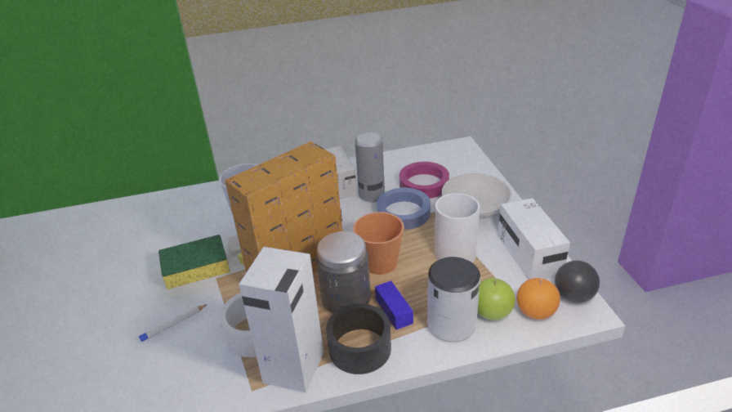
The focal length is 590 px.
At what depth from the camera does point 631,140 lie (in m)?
2.695

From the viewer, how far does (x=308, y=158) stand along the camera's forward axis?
0.926 m

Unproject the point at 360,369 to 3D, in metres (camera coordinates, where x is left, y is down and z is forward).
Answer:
(0.008, 0.230, 0.836)

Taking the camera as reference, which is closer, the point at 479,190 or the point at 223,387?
the point at 223,387

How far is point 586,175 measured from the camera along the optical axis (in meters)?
2.486

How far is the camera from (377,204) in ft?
3.711

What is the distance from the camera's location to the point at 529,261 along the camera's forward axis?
0.959 meters

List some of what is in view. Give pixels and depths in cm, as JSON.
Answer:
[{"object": "block", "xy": [394, 305], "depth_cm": 90.9}, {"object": "jar", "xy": [343, 270], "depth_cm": 87.7}, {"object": "sponge", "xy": [193, 261], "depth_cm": 100.7}]

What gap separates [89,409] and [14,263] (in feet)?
1.347

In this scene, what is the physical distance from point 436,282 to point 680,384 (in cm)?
118.3

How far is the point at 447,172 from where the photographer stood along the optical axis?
1211 millimetres

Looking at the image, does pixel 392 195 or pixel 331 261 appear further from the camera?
pixel 392 195

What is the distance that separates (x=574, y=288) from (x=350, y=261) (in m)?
0.343

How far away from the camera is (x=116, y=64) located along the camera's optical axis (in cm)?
174.2

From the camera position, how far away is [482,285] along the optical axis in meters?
0.896

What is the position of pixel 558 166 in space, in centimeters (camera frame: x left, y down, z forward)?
(-83.0, -17.1, 255.2)

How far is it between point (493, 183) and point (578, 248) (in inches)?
42.84

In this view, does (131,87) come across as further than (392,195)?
Yes
